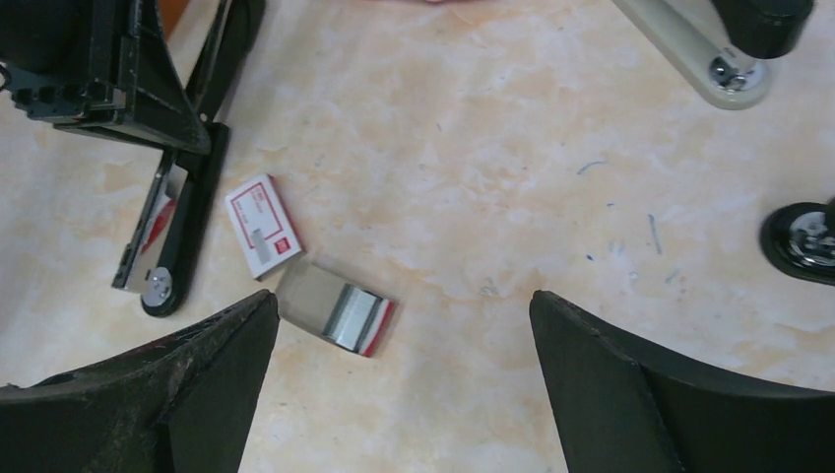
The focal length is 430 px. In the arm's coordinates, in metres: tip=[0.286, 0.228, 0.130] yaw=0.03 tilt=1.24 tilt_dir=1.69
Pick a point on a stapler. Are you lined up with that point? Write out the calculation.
Stapler: pixel (723, 38)
Going straight down, the gripper lands at: (457, 339)
Offset right in the picture ≈ 0.160 m
Offset up in the picture ≈ 0.153 m
Picture right, in the arm's axes = (cos(yaw), sin(yaw)) = (cos(0.03), sin(0.03)) = (1.000, 0.030)
Picture up, in the arm's axes = (-sin(yaw), cos(yaw)) = (-0.030, 1.000)
Move = offset right × picture right + offset up × picture up = 0.160 × (1.000, 0.030) + 0.153 × (-0.030, 1.000) = (0.155, 0.158) m
New position = tip + move = (0.286, 0.228) + (0.155, 0.158) = (0.441, 0.386) m
Length of the move = √(0.155² + 0.158²) = 0.221 m
Lined up (within 0.02 m)? 0.221 ≥ 0.02, so no
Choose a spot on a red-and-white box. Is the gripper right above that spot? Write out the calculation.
Red-and-white box: pixel (265, 232)
Going straight down, the gripper lands at: (457, 339)
Offset right in the picture ≈ -0.129 m
Offset up in the picture ≈ 0.074 m
Picture right, in the arm's axes = (cos(yaw), sin(yaw)) = (cos(0.03), sin(0.03)) = (1.000, 0.030)
Picture up, in the arm's axes = (-sin(yaw), cos(yaw)) = (-0.030, 1.000)
Move = offset right × picture right + offset up × picture up = -0.129 × (1.000, 0.030) + 0.074 × (-0.030, 1.000) = (-0.131, 0.070) m
New position = tip + move = (0.286, 0.228) + (-0.131, 0.070) = (0.155, 0.298) m
Length of the move = √((-0.131)² + 0.070²) = 0.149 m
Lined up (within 0.02 m)? 0.149 ≥ 0.02, so no
